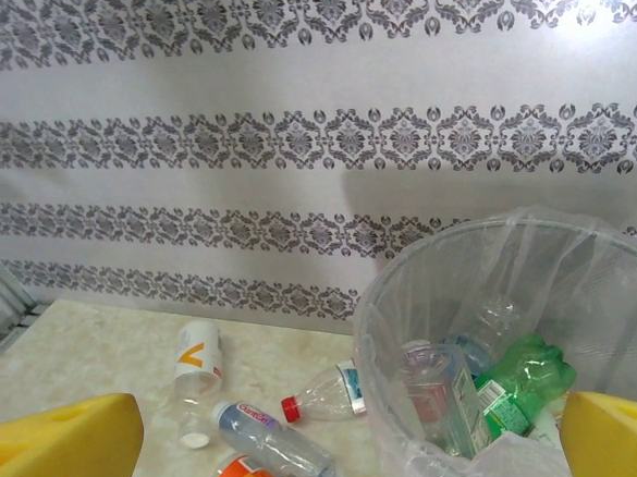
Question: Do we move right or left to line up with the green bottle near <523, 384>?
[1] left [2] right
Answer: 2

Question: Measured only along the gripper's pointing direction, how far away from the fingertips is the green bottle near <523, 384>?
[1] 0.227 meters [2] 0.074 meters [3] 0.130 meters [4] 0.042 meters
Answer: 1

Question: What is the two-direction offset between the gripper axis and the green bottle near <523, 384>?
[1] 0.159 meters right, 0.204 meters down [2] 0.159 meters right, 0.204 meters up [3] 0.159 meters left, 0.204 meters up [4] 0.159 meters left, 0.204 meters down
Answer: 1

